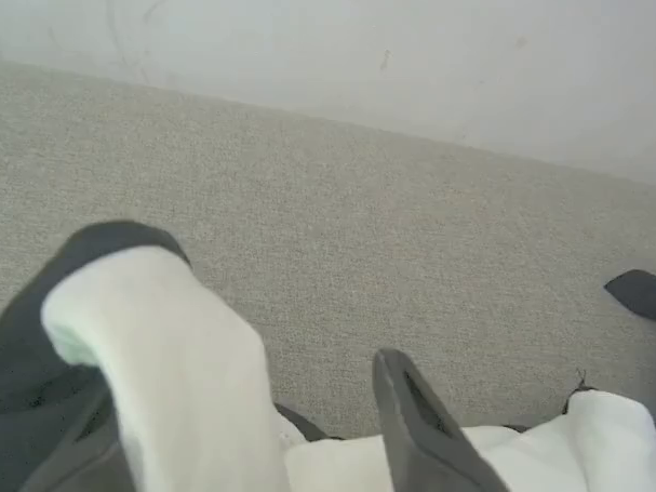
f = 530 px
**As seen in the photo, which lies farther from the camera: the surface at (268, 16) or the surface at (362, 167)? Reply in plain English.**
The more distant is the surface at (268, 16).

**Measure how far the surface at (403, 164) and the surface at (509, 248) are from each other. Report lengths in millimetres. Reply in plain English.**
About 102 millimeters, straight-line.

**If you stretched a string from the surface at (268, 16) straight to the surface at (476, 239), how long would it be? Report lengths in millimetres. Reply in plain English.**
Straight line: 296 millimeters.

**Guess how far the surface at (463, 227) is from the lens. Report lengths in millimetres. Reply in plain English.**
It's about 364 millimeters away.

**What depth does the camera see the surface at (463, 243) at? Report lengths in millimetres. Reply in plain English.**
It's roughly 350 millimeters from the lens.

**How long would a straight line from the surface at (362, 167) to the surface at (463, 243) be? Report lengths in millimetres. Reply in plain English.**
About 93 millimeters apart.

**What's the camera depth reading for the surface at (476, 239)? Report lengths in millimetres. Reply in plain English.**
Its depth is about 358 millimeters.

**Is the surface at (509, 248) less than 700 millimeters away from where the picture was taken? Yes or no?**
yes

